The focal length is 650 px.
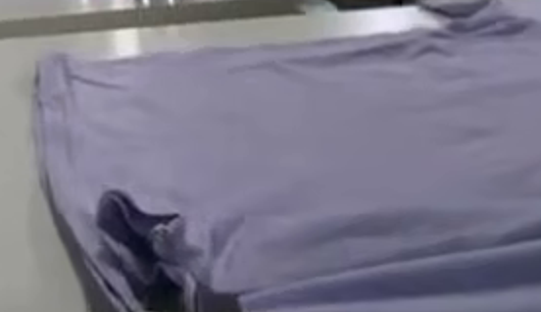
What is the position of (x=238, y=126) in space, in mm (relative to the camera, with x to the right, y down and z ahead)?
(-19, -17, 368)

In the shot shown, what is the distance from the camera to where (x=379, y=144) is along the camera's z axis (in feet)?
1.164

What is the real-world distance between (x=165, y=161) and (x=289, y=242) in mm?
89

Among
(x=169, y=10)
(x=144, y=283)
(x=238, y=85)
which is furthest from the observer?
(x=169, y=10)

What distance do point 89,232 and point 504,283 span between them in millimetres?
171

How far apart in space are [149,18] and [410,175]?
1.133 ft

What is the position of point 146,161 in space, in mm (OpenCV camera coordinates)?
(-64, 3, 326)

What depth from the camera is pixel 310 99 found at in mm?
404

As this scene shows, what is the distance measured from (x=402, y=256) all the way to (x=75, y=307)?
0.425 feet

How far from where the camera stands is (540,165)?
337 millimetres

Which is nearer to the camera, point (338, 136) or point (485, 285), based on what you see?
point (485, 285)

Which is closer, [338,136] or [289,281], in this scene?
[289,281]

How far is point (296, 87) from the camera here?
419 mm

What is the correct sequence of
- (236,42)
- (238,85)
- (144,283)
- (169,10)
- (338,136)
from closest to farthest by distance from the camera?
(144,283) → (338,136) → (238,85) → (236,42) → (169,10)

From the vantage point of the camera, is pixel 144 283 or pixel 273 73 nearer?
pixel 144 283

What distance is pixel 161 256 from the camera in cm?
26.4

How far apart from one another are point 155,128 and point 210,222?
103 millimetres

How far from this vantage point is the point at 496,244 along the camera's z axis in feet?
0.944

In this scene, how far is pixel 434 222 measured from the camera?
0.290 m

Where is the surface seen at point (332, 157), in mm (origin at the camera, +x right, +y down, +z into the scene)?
(30, 1, 339)

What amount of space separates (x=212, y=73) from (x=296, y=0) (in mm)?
224

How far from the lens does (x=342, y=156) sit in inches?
13.47

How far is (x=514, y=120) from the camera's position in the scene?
382 mm
